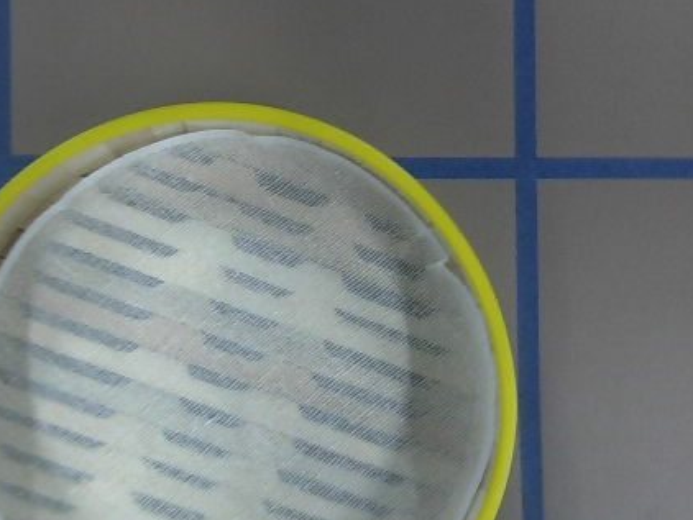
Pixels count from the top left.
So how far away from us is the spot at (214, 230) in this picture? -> 313 mm.
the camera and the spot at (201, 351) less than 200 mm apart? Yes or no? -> No.
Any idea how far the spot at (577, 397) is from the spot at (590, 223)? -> 80 mm.
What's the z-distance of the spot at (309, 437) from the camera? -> 314 mm.
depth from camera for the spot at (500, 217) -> 352 mm.
